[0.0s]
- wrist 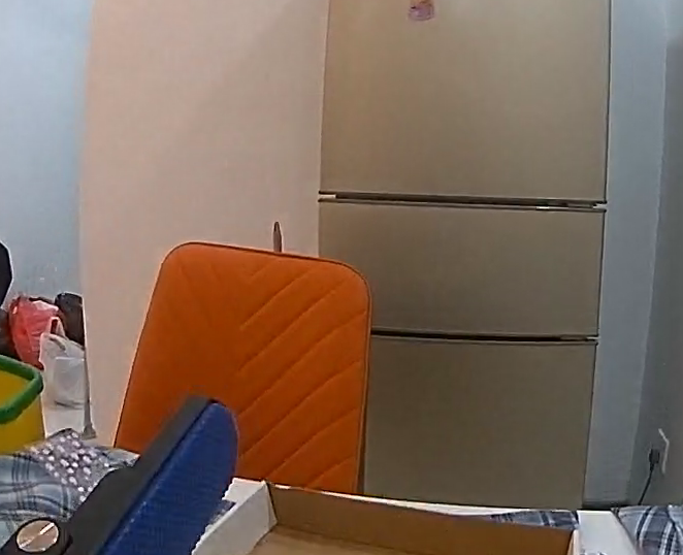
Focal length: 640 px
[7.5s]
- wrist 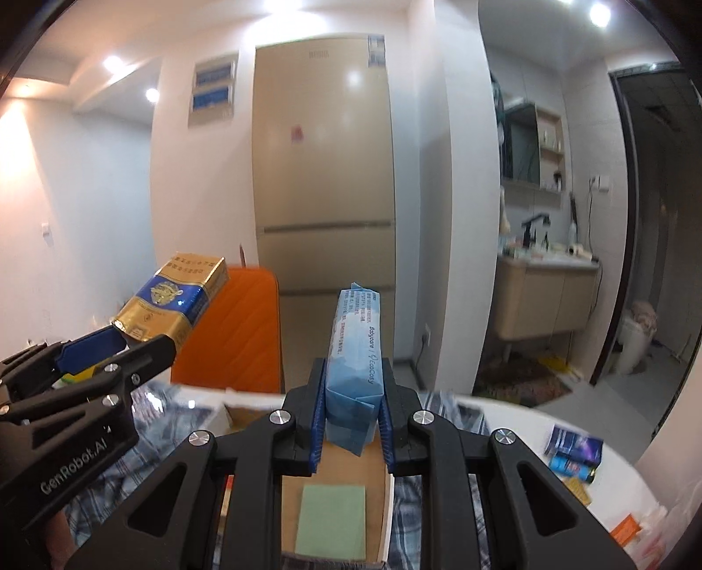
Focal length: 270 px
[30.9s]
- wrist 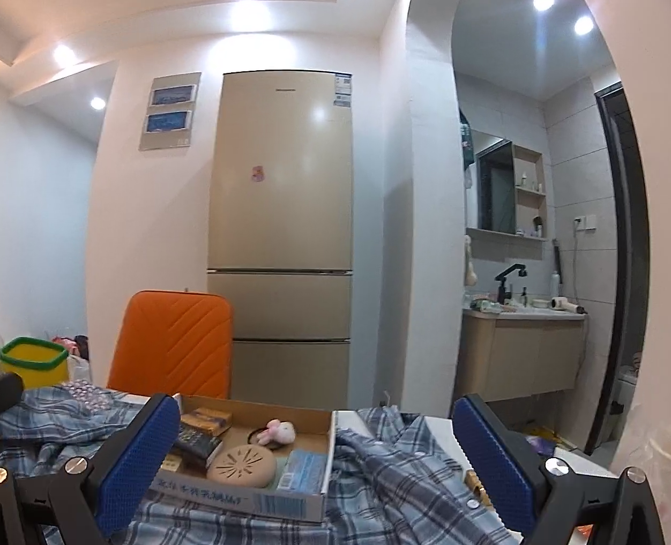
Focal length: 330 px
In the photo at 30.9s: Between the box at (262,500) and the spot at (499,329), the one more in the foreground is the box at (262,500).
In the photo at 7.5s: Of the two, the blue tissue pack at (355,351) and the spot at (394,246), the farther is the spot at (394,246).
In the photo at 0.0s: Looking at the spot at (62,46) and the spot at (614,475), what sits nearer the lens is the spot at (614,475).
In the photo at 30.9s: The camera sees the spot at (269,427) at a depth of 39.0 centimeters.
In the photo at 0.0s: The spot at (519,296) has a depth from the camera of 108.7 centimeters.
